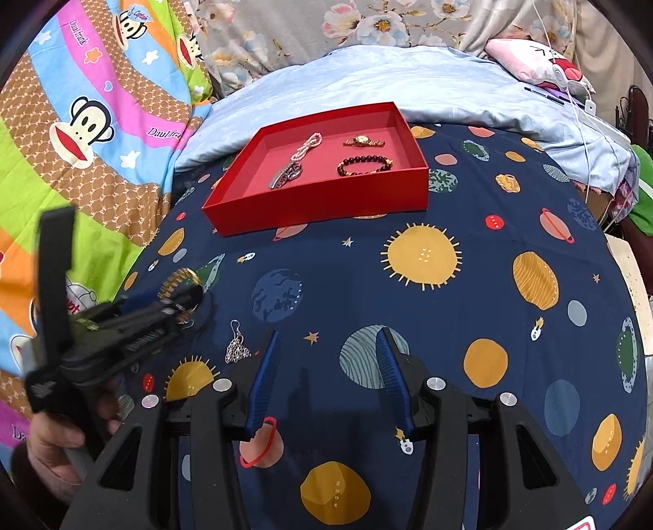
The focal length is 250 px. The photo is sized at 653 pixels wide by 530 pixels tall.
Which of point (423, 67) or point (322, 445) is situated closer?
point (322, 445)

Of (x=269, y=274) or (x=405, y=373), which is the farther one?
(x=269, y=274)

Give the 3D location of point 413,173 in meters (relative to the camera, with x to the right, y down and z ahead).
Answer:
(0.075, -0.088, 0.201)

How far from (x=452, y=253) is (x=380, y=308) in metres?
0.081

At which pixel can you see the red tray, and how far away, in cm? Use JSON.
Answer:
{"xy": [318, 204], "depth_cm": 24.1}

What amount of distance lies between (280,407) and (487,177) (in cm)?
32.2

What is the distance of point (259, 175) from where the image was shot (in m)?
0.364

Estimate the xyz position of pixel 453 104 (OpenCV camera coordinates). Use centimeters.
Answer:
(22.3, -30.3, 33.4)

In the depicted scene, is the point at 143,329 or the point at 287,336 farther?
the point at 287,336

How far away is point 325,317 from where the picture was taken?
0.643ft

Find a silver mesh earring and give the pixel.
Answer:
(237,347)

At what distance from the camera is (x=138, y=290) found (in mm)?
282

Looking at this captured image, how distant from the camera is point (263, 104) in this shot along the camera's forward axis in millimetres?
545

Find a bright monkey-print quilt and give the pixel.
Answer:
[82, 122]

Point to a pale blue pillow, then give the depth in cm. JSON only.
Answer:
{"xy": [388, 78], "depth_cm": 51.3}

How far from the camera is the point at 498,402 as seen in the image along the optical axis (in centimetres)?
6.2

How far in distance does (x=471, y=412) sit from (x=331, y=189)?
20.7 centimetres

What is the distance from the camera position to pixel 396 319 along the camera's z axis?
0.179 m

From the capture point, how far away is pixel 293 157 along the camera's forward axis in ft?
1.206

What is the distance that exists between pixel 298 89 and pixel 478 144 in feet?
1.805

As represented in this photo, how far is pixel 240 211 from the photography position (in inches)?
9.97
